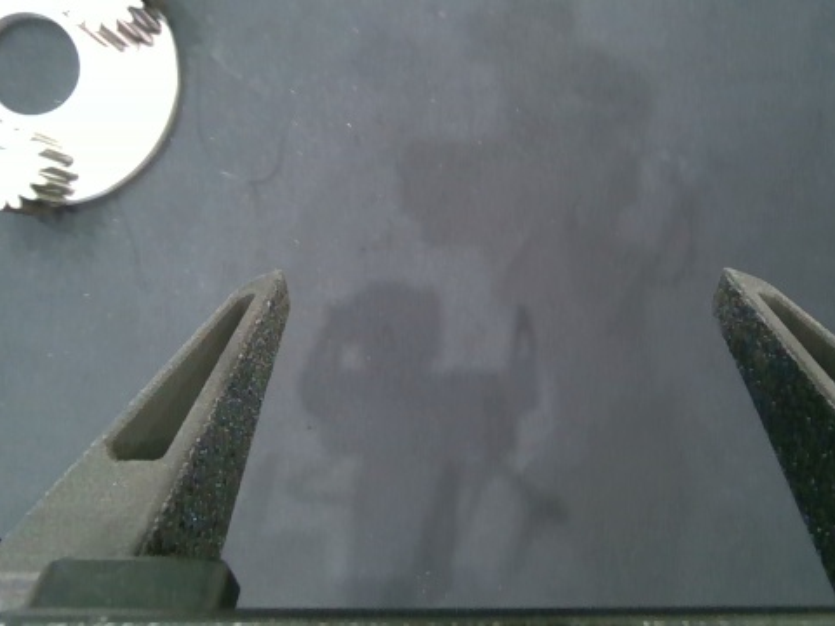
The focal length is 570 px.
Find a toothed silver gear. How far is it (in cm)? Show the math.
Pixel: (21, 181)
Edges: (9, 209), (25, 130)
Span in the image = √((25 − 9)² + (209 − 130)²) = 81 px
Real span ≈ 3.7 cm
Distance from the camera = focal length × real span ÷ span in the image = 570 × 3.7 ÷ 81 = 26.0 cm
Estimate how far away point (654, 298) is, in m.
0.323
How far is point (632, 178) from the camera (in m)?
0.318
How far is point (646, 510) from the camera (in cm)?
33.1
